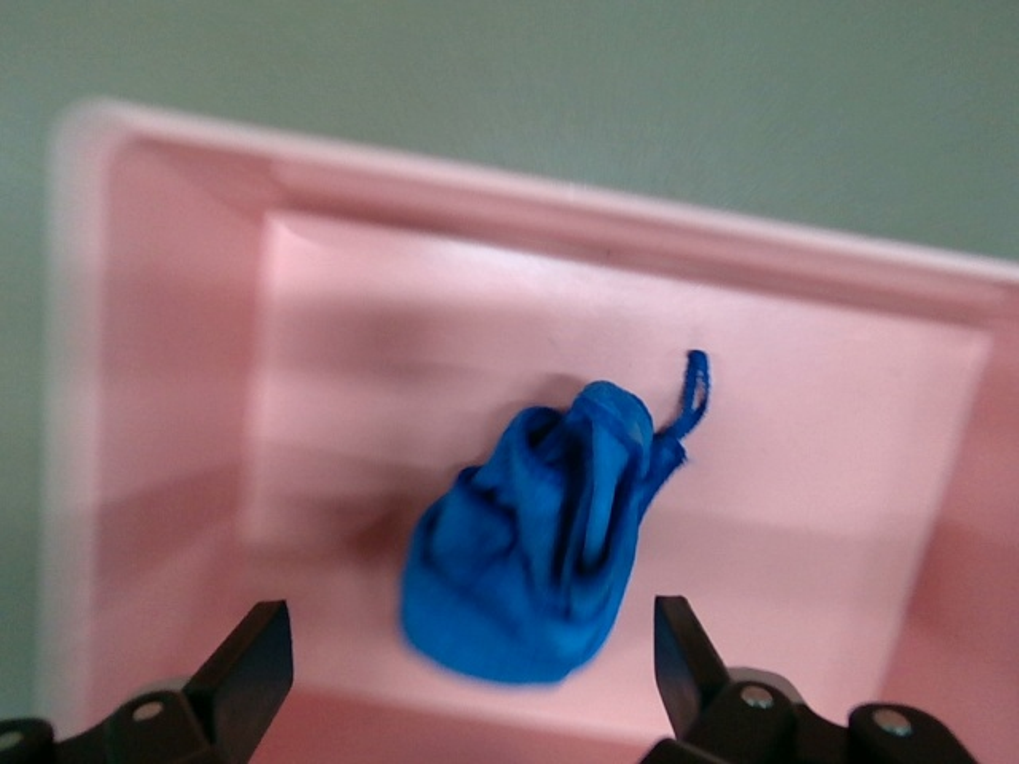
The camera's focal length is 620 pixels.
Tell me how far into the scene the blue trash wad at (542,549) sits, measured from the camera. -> 22.3 cm
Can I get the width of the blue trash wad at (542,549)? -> 7.2 cm
